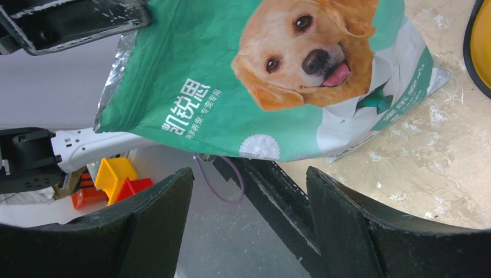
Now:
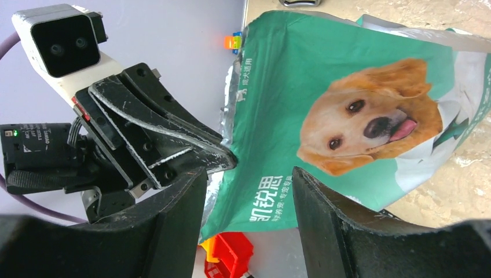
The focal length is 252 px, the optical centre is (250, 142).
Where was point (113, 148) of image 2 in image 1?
out of view
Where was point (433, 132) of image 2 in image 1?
[361, 90]
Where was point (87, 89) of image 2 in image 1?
out of view
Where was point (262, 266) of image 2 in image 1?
hidden
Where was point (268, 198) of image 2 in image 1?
[188, 108]
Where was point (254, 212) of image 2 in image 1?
[169, 119]
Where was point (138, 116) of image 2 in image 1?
out of view
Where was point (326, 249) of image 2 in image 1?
on the gripper
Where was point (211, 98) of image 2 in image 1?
hidden
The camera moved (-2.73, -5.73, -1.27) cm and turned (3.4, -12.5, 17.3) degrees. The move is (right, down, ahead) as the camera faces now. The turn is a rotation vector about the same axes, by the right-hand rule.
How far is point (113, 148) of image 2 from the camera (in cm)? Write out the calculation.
Match in image 1: out of view, so can't triangulate
Depth ≈ 19.7 cm
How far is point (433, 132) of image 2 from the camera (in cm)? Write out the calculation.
Match in image 1: (361, 90)
Lens distortion: small
Corrected for the turn = (361, 90) rotated by (-3.4, 12.5, -17.3) degrees = (410, 57)
Parallax in y = 57 - 132 = -75 px
Pixels from centre = 57 - 142 = -85 px
Depth = (focal length * move down - pixels from centre * move ahead) / parallax = (252 * (-5.73) - (-85) * (-1.27)) / (-75) = (-1443.96 - 107.95) / (-75) = -1551.91 / (-75) = 20.7 cm
